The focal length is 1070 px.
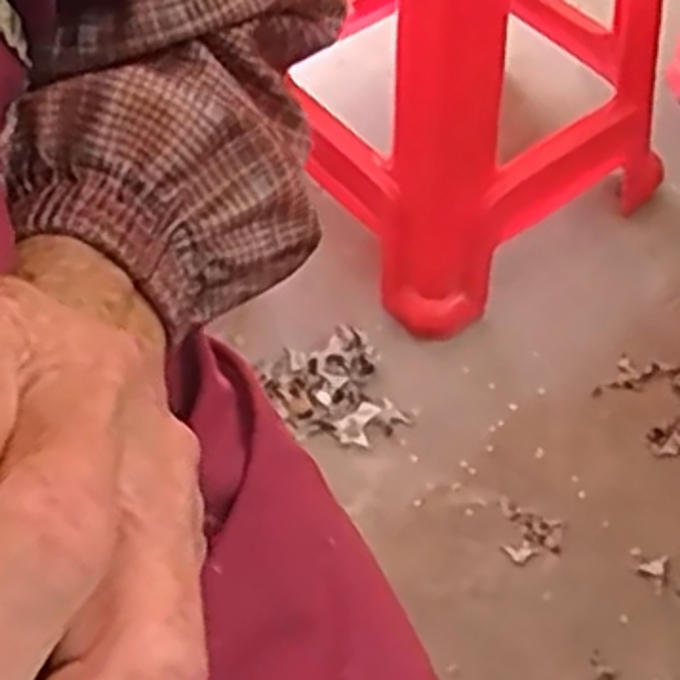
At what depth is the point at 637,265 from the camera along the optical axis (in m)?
1.225

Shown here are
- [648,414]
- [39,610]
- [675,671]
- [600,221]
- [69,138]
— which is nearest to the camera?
[39,610]

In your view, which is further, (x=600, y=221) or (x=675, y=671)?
(x=600, y=221)

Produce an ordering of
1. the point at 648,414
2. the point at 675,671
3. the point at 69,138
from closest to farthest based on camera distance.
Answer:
1. the point at 69,138
2. the point at 675,671
3. the point at 648,414

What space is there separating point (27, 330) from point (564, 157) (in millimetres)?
1017

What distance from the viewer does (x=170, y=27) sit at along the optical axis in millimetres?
302

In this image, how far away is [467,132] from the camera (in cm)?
101.5

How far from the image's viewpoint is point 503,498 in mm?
1070

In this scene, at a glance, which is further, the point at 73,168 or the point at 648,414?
the point at 648,414

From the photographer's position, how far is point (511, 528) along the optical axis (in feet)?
3.452

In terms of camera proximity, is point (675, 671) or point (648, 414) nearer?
point (675, 671)

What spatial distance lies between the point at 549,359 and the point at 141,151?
933 mm

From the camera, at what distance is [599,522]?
3.457ft

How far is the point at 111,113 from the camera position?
0.278m

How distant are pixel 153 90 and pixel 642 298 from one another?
99.1 centimetres

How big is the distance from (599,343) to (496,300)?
12.3 centimetres

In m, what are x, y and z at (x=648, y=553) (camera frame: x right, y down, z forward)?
(0.293, 0.201, 1.030)

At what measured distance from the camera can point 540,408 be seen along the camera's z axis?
3.731 ft

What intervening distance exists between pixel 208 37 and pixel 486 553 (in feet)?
2.643

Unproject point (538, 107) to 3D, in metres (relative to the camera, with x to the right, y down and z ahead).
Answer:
(0.270, -0.317, 1.427)

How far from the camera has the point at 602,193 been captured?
1295 mm

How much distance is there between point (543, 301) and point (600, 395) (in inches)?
4.98

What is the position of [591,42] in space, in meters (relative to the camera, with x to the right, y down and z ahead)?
(0.290, -0.343, 1.203)
